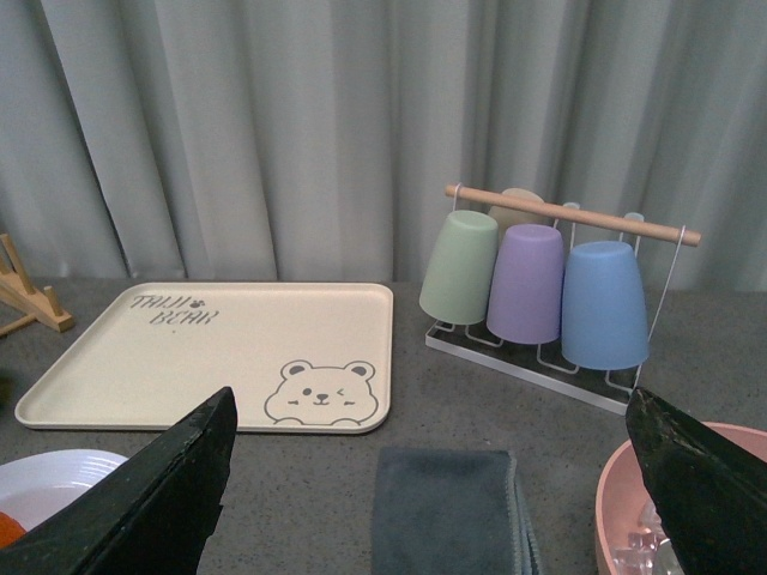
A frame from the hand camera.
> If the goal is to close the gap to the plate @ x=41, y=484, should the gripper travel up or down in the image?
[A] down
[B] up
A
> Which horizontal direction in the frame leads the plate @ x=41, y=484 to the grey cloth @ x=448, y=508?
[A] left
[B] right
B
> If the gripper has to get away from the grey cloth @ x=448, y=508, which way should it move vertically in the image, down or up?
[A] down
[B] up
B
> Moving forward 4 inches, would the gripper's fingertips stop short of the grey cloth @ x=448, y=508?
[A] No
[B] Yes
B
